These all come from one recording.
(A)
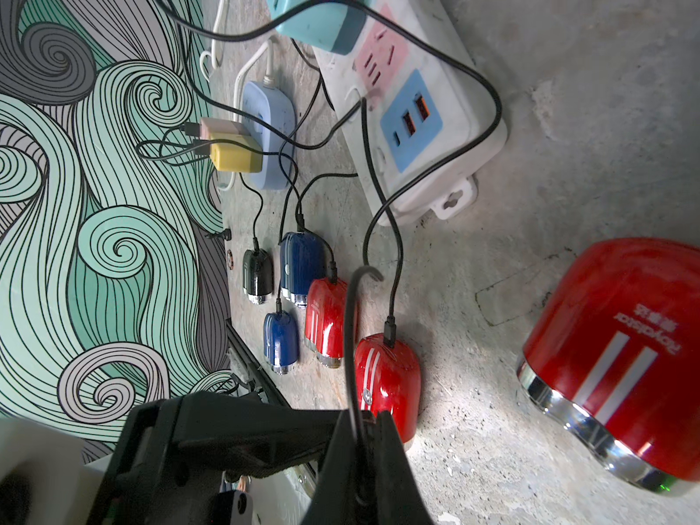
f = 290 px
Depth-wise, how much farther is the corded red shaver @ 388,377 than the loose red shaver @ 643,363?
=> Approximately 103 millimetres.
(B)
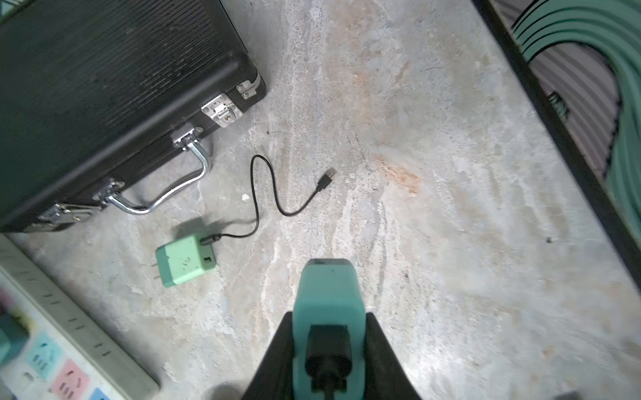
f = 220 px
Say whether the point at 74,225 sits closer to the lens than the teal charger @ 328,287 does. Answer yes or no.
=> No.
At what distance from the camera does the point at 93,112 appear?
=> Approximately 218 millimetres.
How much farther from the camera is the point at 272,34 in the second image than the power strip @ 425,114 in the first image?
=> 142 millimetres.
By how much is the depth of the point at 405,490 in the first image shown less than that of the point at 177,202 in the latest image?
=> 205 millimetres.
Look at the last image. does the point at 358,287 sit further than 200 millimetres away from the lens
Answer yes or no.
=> No.
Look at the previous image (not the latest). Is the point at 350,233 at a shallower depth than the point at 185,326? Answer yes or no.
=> Yes.
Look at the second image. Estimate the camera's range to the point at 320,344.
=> Approximately 71 millimetres.
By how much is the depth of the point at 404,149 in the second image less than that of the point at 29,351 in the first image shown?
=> 311 millimetres.
